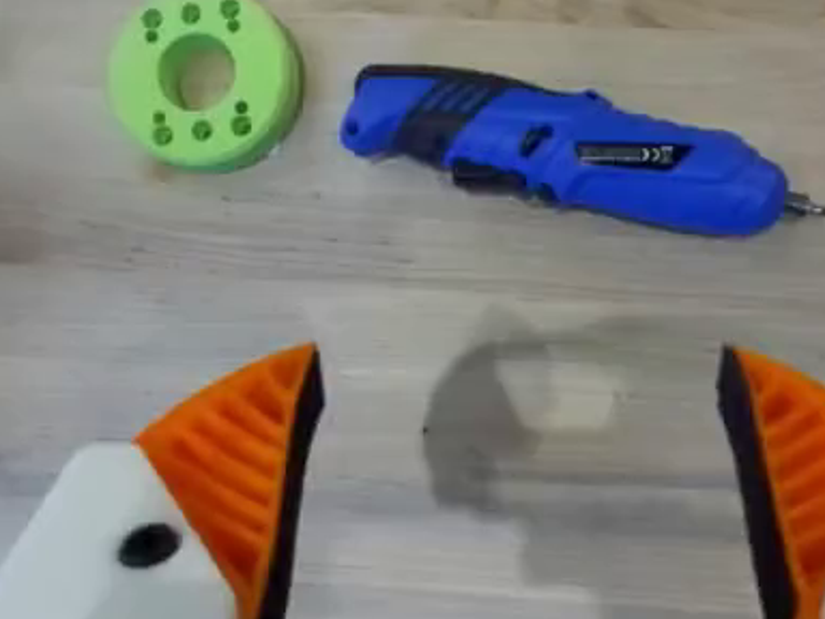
* **the disc z distance from camera:** 39 cm
* **true length of the screwdriver:** 22 cm
* **the screwdriver width across:** 5 cm
* **estimated 3D distance, the disc at (209, 78) to the screwdriver at (561, 153):** 19 cm
